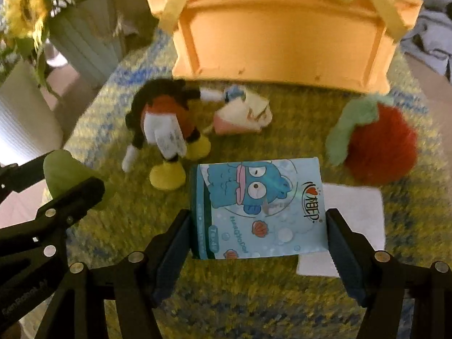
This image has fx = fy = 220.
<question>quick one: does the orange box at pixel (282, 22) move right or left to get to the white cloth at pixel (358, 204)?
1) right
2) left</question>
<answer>1</answer>
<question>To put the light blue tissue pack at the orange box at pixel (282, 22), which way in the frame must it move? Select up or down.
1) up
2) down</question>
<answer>1</answer>
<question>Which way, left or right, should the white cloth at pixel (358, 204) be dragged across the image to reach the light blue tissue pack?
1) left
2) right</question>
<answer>1</answer>
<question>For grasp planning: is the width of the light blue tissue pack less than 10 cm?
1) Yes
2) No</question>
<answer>1</answer>
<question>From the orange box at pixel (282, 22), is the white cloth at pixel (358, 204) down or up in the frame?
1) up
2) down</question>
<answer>2</answer>
